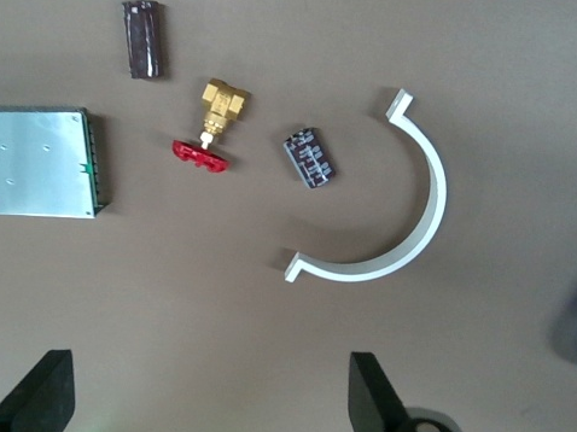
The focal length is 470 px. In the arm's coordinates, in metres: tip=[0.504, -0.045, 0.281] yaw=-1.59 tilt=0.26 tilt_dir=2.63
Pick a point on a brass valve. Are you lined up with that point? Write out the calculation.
Brass valve: pixel (225, 101)
Spot straight below the gripper: (267, 172)
Gap right in the image ≈ -0.034 m
Gap up in the image ≈ 0.067 m
Image right, in the arm's axes = (cos(yaw), sin(yaw)) = (cos(-1.59), sin(-1.59)) = (-0.019, -1.000)
Image up, in the arm's axes = (-sin(yaw), cos(yaw)) = (1.000, -0.019)
Move = gap right · image right + gap up · image up = -0.034 · (-0.019, -1.000) + 0.067 · (1.000, -0.019) = (0.068, 0.033) m
Target = tip + move = (0.504, -0.045) + (0.068, 0.033) = (0.572, -0.012) m
Distance to move = √(0.068² + 0.033²) = 0.076 m
Lined up (within 0.02 m)? 0.076 ≥ 0.02, so no
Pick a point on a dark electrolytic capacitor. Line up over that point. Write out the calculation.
Dark electrolytic capacitor: pixel (141, 13)
Spot straight below the gripper: (267, 172)
Gap right in the image ≈ -0.101 m
Gap up in the image ≈ 0.138 m
Image right, in the arm's axes = (cos(yaw), sin(yaw)) = (cos(-1.59), sin(-1.59)) = (-0.019, -1.000)
Image up, in the arm's axes = (-sin(yaw), cos(yaw)) = (1.000, -0.019)
Move = gap right · image right + gap up · image up = -0.101 · (-0.019, -1.000) + 0.138 · (1.000, -0.019) = (0.140, 0.098) m
Target = tip + move = (0.504, -0.045) + (0.140, 0.098) = (0.644, 0.053) m
Distance to move = √(0.140² + 0.098²) = 0.171 m
Lined up before moving (within 0.02 m)? 0.171 ≥ 0.02, so no
